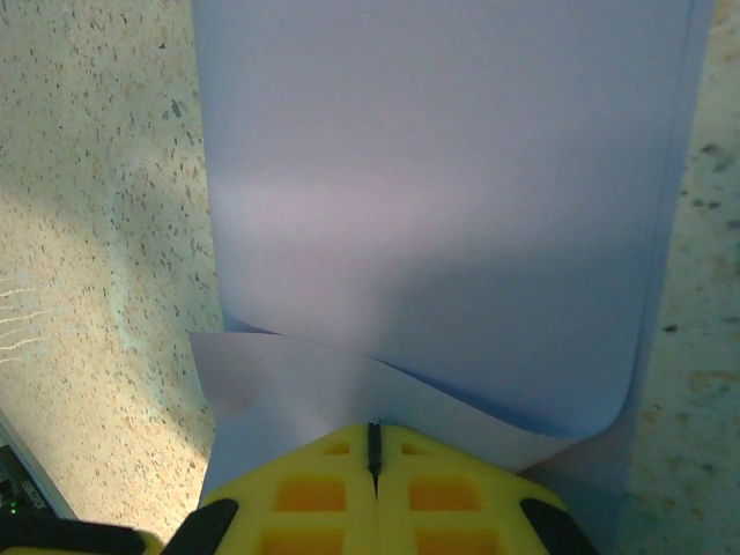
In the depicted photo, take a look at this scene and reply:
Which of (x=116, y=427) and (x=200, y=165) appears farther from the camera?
(x=116, y=427)

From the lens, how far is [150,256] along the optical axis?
5.76 inches

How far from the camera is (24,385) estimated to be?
32.5 centimetres

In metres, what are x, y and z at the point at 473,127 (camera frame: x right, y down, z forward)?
(0.015, -0.023, 0.067)

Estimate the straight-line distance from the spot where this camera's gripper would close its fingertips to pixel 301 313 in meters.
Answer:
0.03

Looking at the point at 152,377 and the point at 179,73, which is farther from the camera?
the point at 152,377

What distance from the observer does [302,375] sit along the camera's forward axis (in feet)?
0.34

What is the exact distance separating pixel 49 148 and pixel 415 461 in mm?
200

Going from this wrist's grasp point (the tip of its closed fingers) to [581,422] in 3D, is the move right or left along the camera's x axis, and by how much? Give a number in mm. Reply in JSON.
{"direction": "right", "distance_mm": 30}

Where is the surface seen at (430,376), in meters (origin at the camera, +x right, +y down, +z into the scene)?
(0.011, 0.017, 0.083)

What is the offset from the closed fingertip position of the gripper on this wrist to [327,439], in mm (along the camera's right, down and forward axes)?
(-9, -6, -10)

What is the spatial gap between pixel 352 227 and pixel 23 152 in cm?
20.6

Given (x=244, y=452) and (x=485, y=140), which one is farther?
(x=244, y=452)

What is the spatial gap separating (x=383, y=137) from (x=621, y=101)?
0.04m

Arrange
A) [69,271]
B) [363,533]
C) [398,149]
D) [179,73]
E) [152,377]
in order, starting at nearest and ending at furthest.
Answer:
[363,533] → [398,149] → [179,73] → [152,377] → [69,271]

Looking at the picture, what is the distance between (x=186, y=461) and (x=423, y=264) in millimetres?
133

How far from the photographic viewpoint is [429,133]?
0.237 ft

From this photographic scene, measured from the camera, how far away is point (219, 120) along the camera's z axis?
107mm

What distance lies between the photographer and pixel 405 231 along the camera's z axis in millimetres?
80

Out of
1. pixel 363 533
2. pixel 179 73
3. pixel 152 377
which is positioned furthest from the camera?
pixel 152 377

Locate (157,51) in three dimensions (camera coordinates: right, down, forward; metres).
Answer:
(-0.056, -0.061, 0.118)

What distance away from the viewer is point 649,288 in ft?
0.19

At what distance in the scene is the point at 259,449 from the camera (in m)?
0.12

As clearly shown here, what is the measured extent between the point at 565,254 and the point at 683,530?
40mm

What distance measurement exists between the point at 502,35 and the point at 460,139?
15 millimetres

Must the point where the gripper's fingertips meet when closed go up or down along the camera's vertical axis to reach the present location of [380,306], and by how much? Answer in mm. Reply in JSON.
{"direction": "up", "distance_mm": 30}

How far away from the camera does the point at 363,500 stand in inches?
2.50
